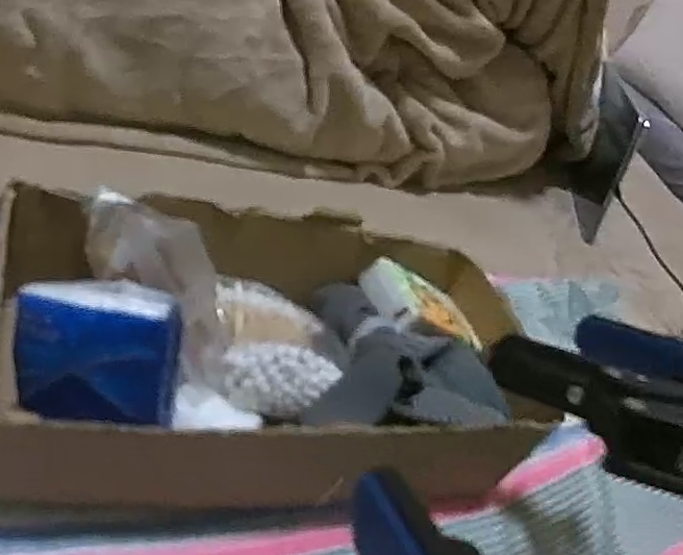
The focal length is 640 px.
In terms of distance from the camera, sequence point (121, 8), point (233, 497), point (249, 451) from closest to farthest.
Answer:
point (249, 451) < point (233, 497) < point (121, 8)

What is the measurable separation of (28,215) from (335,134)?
322 mm

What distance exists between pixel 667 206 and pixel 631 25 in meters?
0.701

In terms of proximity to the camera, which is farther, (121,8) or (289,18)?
(289,18)

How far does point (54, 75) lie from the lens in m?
0.406

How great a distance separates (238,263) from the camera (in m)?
0.312

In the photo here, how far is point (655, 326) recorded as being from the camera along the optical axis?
664mm

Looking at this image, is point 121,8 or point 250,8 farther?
point 250,8

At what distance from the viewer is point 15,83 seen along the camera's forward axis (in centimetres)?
39.7

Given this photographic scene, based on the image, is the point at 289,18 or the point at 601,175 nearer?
the point at 289,18

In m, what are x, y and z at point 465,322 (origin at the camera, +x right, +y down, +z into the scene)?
(0.071, 0.024, 0.356)

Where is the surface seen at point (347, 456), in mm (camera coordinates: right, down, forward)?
(4, 67, 236)

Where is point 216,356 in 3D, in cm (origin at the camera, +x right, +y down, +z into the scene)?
(-4.8, 3.1, 24.3)

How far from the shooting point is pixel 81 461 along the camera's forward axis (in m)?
0.191

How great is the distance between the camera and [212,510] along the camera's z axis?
0.249m

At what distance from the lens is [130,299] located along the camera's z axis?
20.0cm

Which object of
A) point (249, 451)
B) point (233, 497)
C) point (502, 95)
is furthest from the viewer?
point (502, 95)

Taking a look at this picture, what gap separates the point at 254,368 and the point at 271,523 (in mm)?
68

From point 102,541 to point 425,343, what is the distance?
16.6 centimetres

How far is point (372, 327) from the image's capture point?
284 mm

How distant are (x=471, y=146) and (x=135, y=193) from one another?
34.1cm

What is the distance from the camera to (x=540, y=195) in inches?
30.81

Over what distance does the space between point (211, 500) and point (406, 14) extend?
0.441 meters
